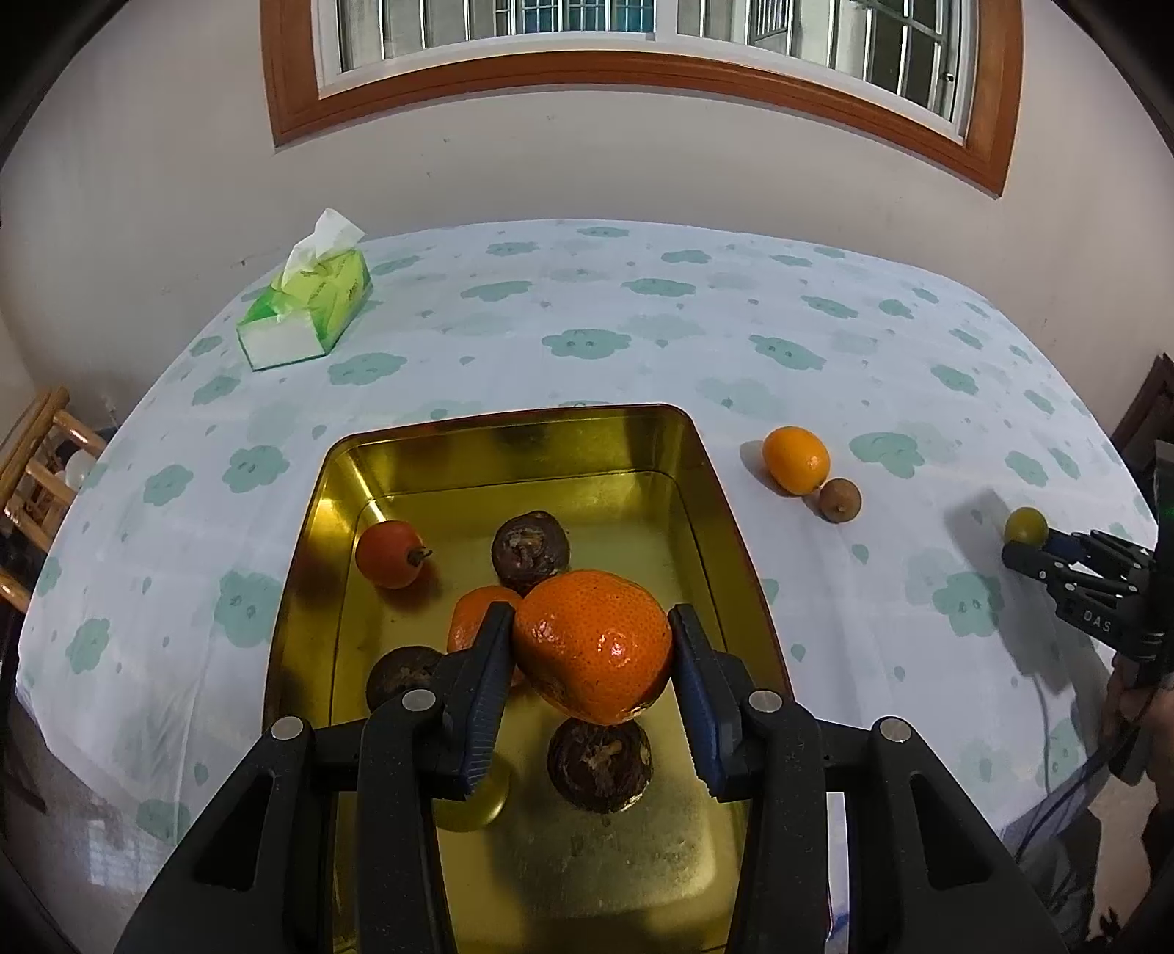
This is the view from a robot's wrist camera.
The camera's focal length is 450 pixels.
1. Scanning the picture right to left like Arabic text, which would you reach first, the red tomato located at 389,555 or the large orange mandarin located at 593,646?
the large orange mandarin
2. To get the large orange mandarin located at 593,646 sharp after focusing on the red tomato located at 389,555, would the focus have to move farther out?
no
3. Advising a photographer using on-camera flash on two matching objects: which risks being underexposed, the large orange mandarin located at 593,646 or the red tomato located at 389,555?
the red tomato
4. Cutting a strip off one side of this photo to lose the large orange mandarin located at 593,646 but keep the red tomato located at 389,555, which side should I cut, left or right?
right
